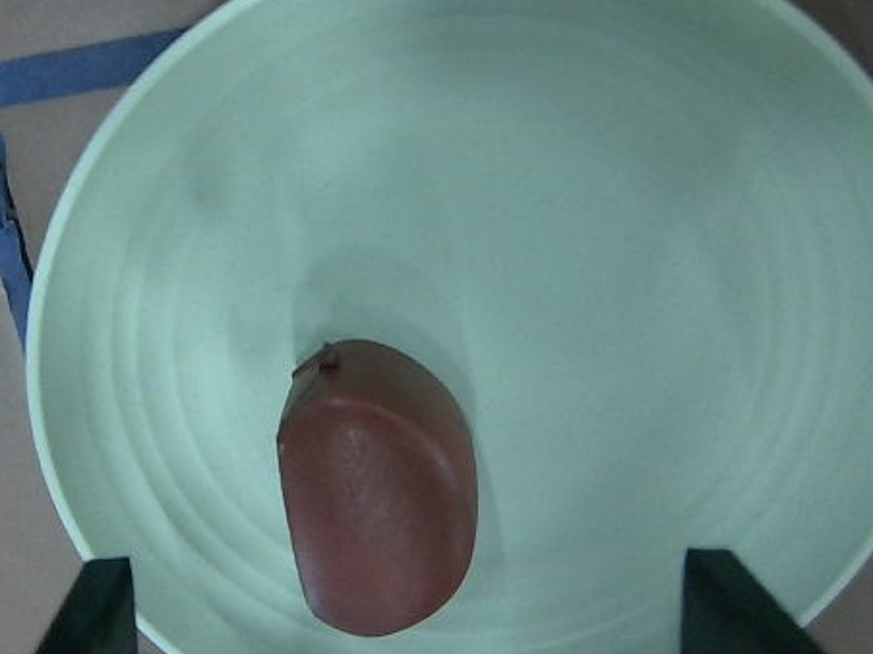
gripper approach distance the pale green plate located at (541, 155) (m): 0.05
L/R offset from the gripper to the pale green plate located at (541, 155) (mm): right by 33
